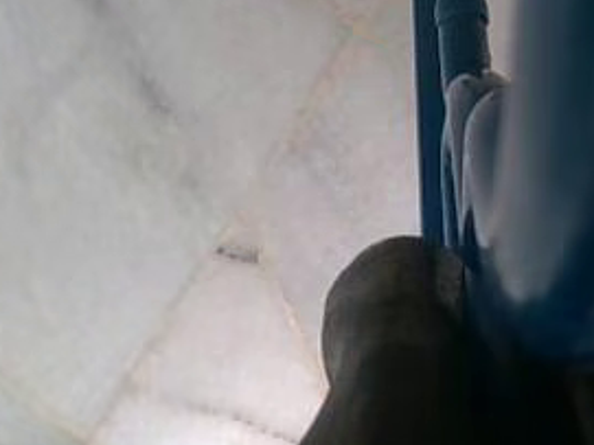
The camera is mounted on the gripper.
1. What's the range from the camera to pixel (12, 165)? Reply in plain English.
The estimated depth of pixel (12, 165) from the camera is 27.2 inches.
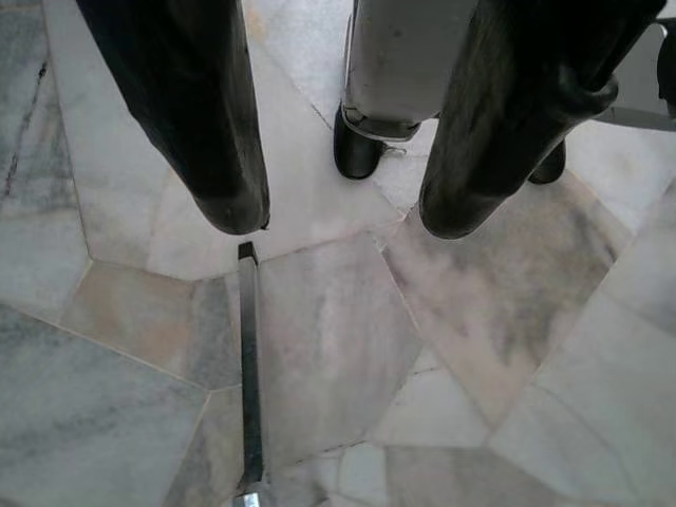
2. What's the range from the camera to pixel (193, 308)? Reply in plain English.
The estimated depth of pixel (193, 308) from the camera is 24.8 inches.
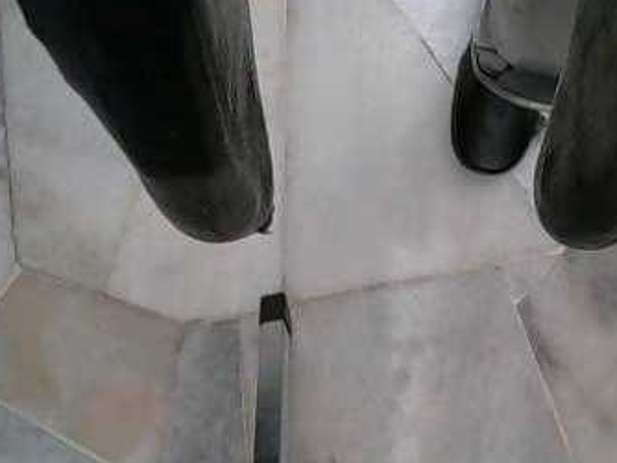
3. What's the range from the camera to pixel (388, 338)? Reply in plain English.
The estimated depth of pixel (388, 338) from the camera is 24.7 inches.
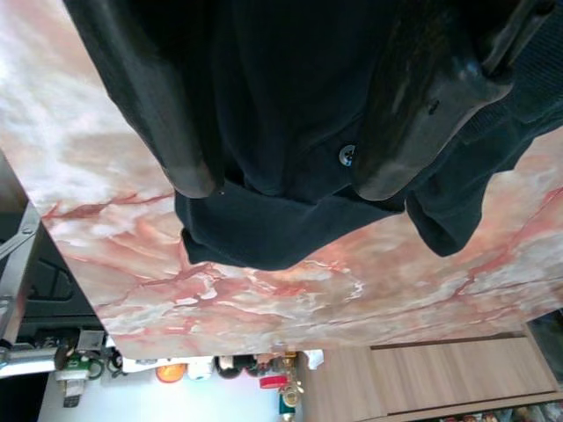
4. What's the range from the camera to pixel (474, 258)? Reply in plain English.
The estimated depth of pixel (474, 258) from the camera is 17.8 inches.
